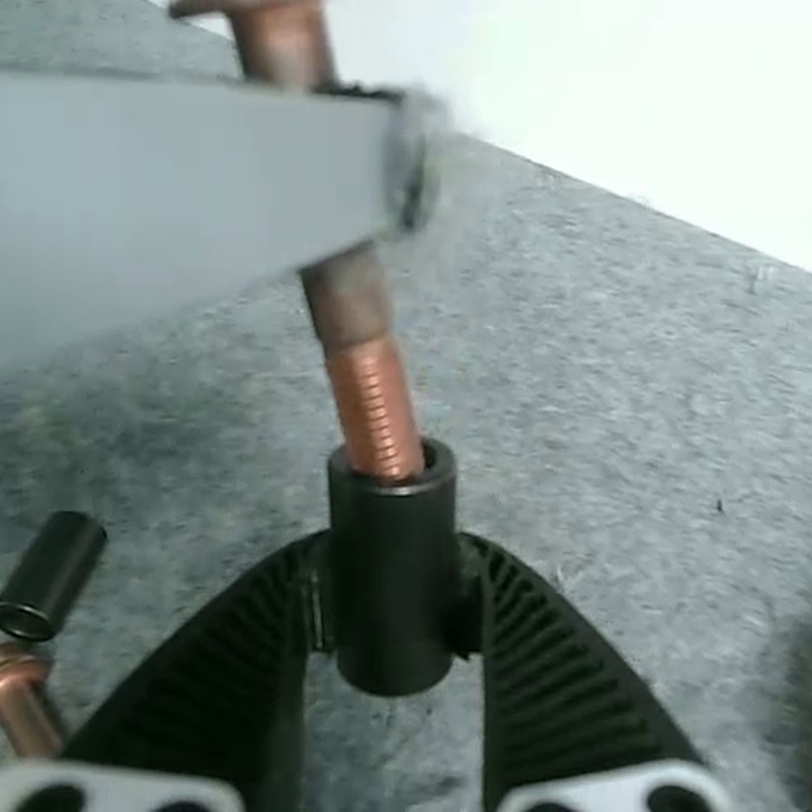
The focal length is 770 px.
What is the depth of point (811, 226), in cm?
41.9
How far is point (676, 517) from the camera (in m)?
0.276
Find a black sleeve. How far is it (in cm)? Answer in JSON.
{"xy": [390, 566], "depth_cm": 10.8}
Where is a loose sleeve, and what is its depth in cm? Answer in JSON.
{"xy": [48, 575], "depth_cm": 20.9}
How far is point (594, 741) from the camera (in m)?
0.083
